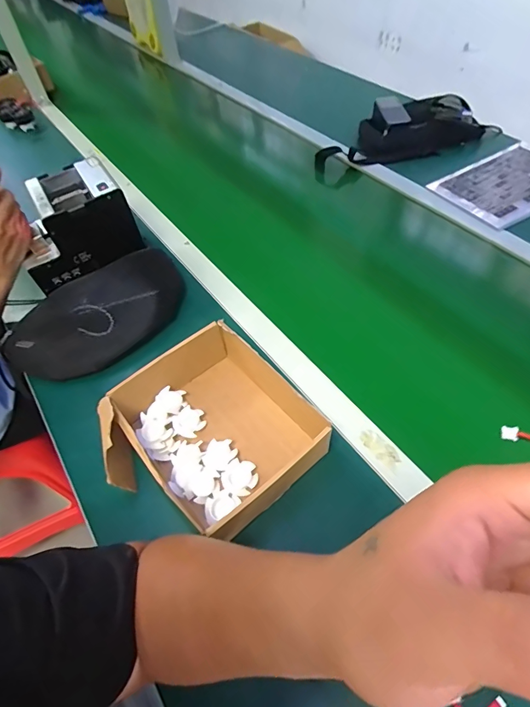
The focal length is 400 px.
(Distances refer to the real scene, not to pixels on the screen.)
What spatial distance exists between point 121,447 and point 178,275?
292 mm

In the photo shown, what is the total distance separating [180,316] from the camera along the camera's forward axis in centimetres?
64.3

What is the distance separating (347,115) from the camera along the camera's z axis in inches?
58.93

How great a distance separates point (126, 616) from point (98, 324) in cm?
40.0

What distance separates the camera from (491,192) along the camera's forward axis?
752mm

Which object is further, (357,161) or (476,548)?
(357,161)

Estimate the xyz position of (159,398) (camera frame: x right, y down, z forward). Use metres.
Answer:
(-0.139, 0.059, 0.529)

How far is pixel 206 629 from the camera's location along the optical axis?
0.824ft

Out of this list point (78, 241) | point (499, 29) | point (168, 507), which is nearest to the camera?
point (168, 507)

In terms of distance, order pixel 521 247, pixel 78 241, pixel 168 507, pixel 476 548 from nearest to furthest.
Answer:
pixel 476 548 < pixel 168 507 < pixel 78 241 < pixel 521 247

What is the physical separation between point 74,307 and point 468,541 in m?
0.577

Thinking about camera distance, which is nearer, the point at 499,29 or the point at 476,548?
the point at 476,548

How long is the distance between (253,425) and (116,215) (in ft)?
1.266

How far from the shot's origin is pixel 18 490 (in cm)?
120.0

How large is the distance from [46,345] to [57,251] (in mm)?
150

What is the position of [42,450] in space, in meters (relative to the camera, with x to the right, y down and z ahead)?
(-0.477, 0.208, 0.861)

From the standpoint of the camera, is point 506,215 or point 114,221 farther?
point 506,215

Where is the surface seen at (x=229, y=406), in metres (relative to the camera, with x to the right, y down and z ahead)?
(-0.047, 0.071, 0.533)

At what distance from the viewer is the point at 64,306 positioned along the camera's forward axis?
584 millimetres

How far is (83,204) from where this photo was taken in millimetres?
606

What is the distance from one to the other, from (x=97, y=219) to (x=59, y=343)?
0.639 ft

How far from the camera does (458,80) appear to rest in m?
1.834

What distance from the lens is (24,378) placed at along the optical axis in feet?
1.884
